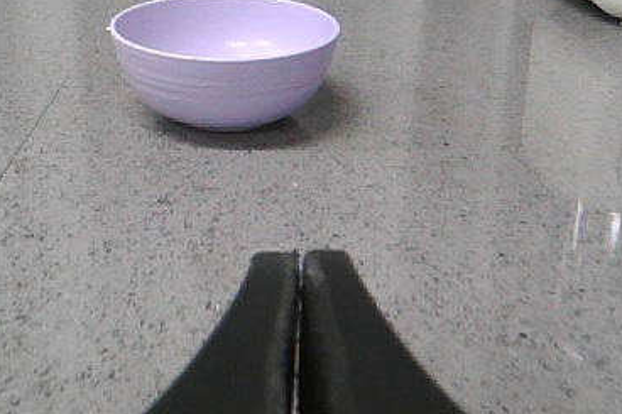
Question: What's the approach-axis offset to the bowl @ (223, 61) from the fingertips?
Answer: It's 12.1 in.

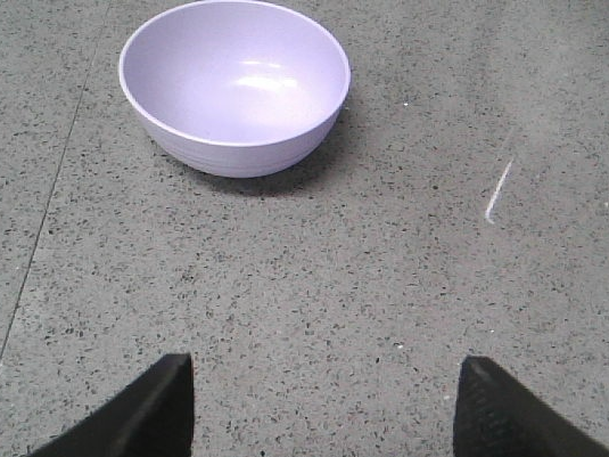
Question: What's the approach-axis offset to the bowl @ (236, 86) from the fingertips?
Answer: It's 11.9 in.

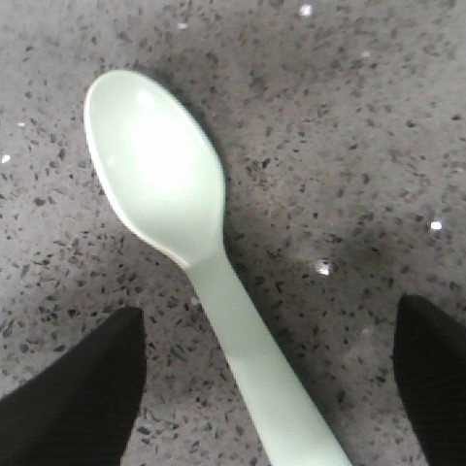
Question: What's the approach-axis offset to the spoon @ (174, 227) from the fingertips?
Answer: It's 1.0 in.

